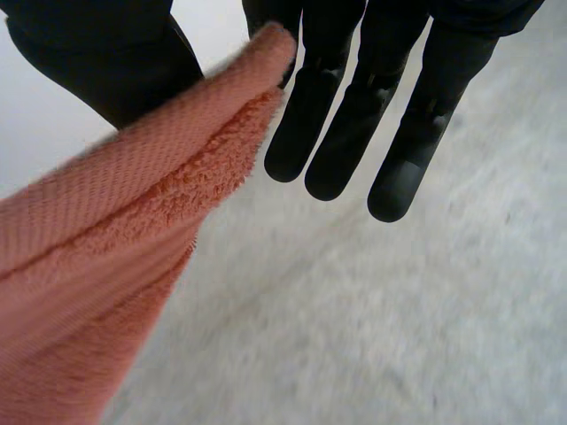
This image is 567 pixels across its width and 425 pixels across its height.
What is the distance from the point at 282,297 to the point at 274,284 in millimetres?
31

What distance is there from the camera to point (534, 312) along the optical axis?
2.141 ft

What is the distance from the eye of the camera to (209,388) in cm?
68.0

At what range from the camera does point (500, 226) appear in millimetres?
736

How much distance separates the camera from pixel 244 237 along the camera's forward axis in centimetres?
78.8

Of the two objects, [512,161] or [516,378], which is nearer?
[516,378]

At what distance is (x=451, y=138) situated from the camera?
83.9cm

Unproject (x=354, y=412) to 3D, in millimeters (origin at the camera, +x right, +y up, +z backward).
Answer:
(136, -370, -632)

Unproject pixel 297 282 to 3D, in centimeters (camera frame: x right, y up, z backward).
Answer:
(3.6, -15.3, -73.7)

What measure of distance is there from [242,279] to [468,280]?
463mm

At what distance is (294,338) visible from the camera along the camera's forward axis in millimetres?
695

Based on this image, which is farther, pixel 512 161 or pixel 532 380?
pixel 512 161

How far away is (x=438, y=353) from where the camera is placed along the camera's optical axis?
0.65 m

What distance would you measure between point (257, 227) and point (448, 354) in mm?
457

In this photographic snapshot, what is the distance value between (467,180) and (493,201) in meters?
0.07

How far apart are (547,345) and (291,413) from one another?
1.582 feet

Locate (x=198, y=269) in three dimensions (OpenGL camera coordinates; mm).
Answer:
(-180, -133, -773)

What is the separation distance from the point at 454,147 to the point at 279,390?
668 millimetres

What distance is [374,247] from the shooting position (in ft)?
2.45

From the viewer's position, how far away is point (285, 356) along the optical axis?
2.247 feet
